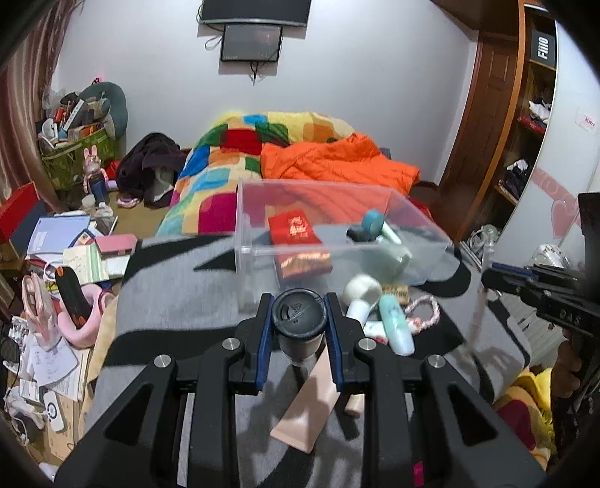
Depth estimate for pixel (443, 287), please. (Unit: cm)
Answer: 28.9
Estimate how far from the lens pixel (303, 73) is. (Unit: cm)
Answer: 136.0
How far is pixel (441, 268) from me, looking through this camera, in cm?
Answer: 32.3
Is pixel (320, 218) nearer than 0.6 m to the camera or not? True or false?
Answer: True
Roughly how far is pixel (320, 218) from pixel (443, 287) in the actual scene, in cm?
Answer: 22.4
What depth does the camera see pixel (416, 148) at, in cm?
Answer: 195.8
